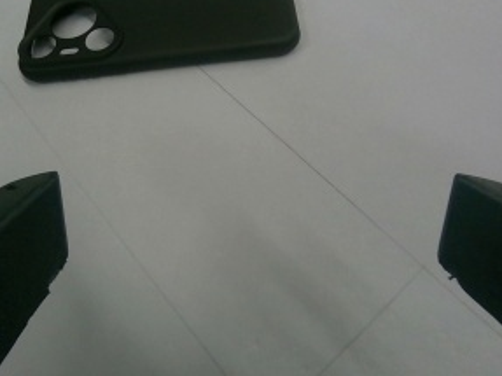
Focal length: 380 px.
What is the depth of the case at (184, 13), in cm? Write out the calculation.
Real size ≈ 16.1 cm
Edge pixels: (24, 31), (292, 2)
Size in pixels = √((292 - 24)² + (31 - 2)²) = 270 px
Distance from the camera = focal length × real size / size in pixels = 380 × 16.1 / 270 = 22.7 cm
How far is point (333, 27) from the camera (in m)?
0.222
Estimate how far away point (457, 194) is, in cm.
8.6
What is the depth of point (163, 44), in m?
0.216
